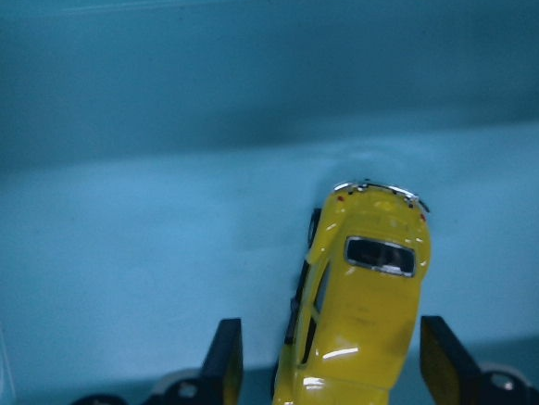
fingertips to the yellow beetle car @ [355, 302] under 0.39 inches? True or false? false
